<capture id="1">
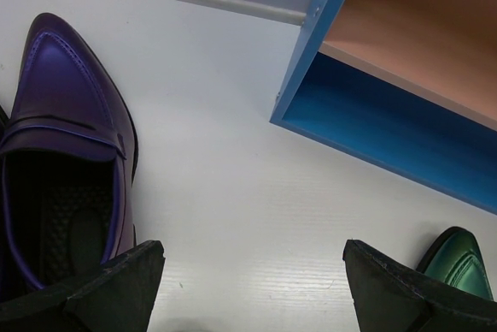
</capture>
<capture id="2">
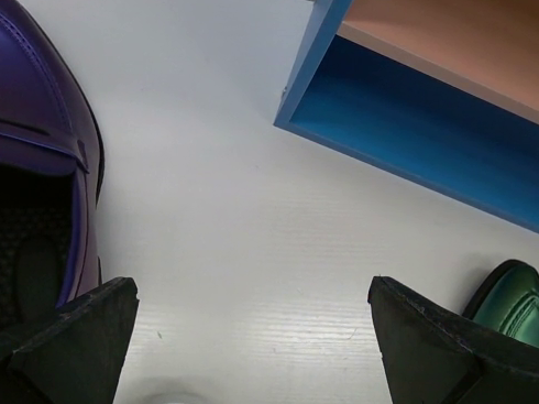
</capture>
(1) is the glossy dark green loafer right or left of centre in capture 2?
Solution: right
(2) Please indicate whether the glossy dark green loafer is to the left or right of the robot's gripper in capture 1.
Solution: right
